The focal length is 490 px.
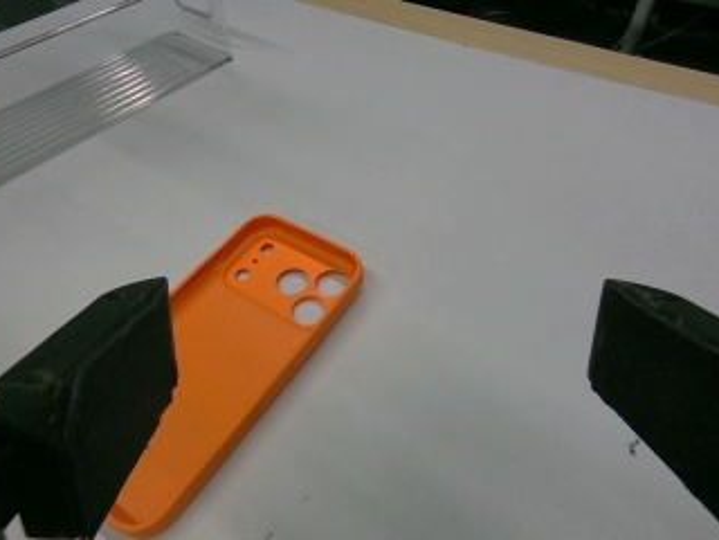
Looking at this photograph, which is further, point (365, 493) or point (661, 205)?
point (661, 205)

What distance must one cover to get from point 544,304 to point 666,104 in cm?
20.9

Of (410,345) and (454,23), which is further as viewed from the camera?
(454,23)

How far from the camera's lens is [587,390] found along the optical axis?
0.21 metres

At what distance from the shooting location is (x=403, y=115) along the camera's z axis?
0.35m

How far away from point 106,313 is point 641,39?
1.80 meters

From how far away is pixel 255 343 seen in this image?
0.755ft

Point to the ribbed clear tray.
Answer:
(55, 115)

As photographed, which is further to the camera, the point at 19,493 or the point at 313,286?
the point at 313,286

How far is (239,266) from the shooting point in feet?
0.85

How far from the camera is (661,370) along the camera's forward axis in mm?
78

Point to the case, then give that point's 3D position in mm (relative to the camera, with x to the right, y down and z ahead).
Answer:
(248, 347), at (-53, 37, 229)

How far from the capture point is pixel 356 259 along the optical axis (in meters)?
0.24

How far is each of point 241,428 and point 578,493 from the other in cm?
13.4

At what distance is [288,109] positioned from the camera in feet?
1.20

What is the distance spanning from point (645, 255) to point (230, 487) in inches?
9.23

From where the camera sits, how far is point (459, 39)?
47.0cm

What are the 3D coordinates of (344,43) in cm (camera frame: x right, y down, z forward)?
(-1.3, -19.9, 42.9)

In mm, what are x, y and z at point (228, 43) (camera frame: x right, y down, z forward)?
(-118, -203, 431)
